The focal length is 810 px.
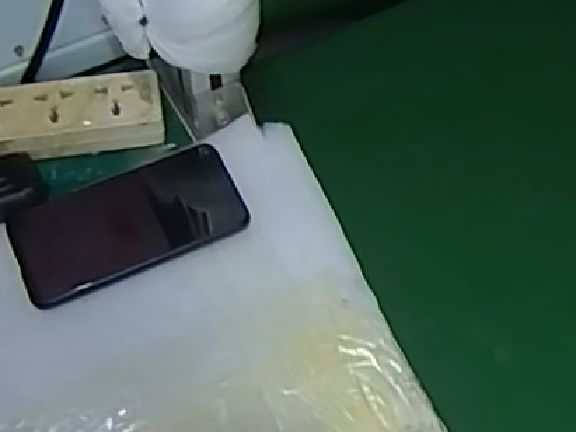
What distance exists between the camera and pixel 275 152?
0.593 m

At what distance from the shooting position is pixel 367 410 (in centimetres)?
50.2

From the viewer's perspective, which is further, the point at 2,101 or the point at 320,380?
the point at 2,101

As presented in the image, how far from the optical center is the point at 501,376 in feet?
2.547

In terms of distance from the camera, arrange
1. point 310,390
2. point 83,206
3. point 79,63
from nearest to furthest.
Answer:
point 310,390 → point 83,206 → point 79,63

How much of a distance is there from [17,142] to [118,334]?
0.170m

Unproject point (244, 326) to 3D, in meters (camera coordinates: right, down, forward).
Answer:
(-0.028, 0.072, 0.531)

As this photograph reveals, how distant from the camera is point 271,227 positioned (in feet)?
1.856

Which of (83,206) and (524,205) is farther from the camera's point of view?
(524,205)

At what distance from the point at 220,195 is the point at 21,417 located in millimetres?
255

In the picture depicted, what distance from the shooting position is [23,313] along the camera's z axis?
0.531 meters

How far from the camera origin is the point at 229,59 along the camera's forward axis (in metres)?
0.536

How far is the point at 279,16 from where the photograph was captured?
746 mm

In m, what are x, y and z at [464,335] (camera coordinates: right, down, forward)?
(0.168, 0.114, 0.778)

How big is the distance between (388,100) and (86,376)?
357mm

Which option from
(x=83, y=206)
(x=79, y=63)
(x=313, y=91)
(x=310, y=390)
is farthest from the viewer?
(x=313, y=91)

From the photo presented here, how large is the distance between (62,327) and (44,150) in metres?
0.145

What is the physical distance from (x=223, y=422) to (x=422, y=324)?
330mm

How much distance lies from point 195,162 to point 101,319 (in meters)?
0.170

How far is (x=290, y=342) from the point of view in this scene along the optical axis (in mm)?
525

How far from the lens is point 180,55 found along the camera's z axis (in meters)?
0.525

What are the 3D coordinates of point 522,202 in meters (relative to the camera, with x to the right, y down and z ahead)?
(0.209, -0.012, 0.734)

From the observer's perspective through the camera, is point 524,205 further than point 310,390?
Yes
